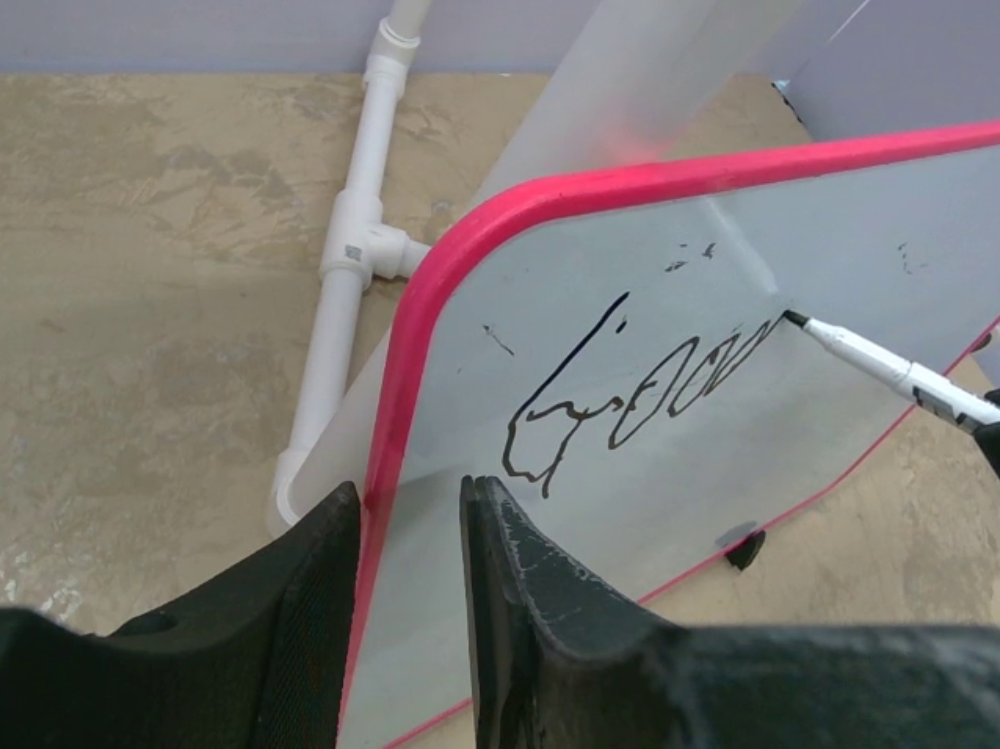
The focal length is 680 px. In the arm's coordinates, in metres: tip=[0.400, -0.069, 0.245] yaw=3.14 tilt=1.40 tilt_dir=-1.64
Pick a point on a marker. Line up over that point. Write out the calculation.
Marker: pixel (919, 384)
Going straight down, the gripper lands at: (421, 489)
Offset right in the picture ≈ 0.131 m
Offset up in the picture ≈ 0.037 m
Picture right, in the arm's axes = (cos(yaw), sin(yaw)) = (cos(3.14), sin(3.14)) = (-1.000, 0.002)
Picture up, in the arm's axes = (-sin(yaw), cos(yaw)) = (-0.002, -1.000)
Move = offset right × picture right + offset up × picture up = 0.131 × (-1.000, 0.002) + 0.037 × (-0.002, -1.000) = (-0.131, -0.037) m
Target = tip + move = (0.400, -0.069) + (-0.131, -0.037) = (0.269, -0.106) m
Length of the move = √((-0.131)² + (-0.037)²) = 0.136 m
Lined up before the move (within 0.02 m)? 0.136 ≥ 0.02, so no
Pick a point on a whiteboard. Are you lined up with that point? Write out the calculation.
Whiteboard: pixel (605, 376)
Going straight down, the gripper lands at: (421, 489)
Offset right in the picture ≈ 0.039 m
Offset up in the picture ≈ 0.027 m
Picture right, in the arm's axes = (cos(yaw), sin(yaw)) = (cos(3.14), sin(3.14)) = (-1.000, 0.002)
Picture up, in the arm's axes = (-sin(yaw), cos(yaw)) = (-0.002, -1.000)
Move = offset right × picture right + offset up × picture up = 0.039 × (-1.000, 0.002) + 0.027 × (-0.002, -1.000) = (-0.039, -0.027) m
Target = tip + move = (0.400, -0.069) + (-0.039, -0.027) = (0.361, -0.096) m
Length of the move = √((-0.039)² + (-0.027)²) = 0.047 m
Lined up (within 0.02 m)? 0.047 ≥ 0.02, so no
